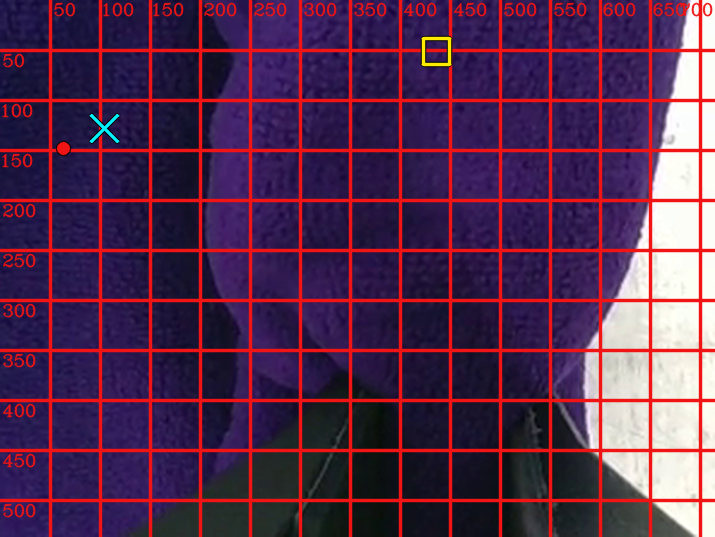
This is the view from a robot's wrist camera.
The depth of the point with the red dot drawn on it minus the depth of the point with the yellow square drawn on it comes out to 39 mm.
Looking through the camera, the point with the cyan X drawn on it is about 150 mm away.
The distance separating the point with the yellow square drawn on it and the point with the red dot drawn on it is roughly 67 mm.
